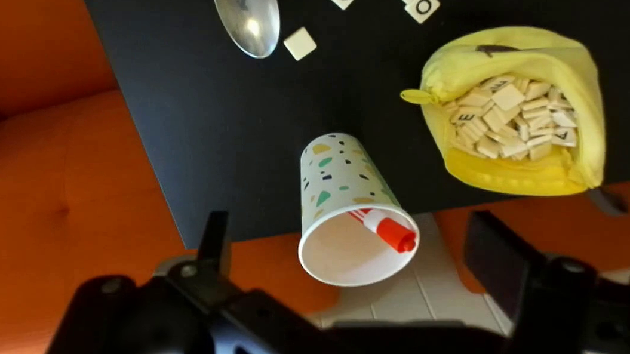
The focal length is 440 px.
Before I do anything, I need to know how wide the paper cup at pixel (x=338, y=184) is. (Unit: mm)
~79 mm.
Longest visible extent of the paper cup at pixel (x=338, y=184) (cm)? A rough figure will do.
~12 cm.
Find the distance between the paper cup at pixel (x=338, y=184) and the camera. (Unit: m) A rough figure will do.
~0.31 m.
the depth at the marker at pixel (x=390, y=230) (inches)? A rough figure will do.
~12 in.
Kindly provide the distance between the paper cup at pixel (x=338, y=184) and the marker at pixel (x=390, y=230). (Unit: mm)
~49 mm.
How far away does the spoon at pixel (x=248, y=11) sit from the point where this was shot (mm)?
~304 mm.
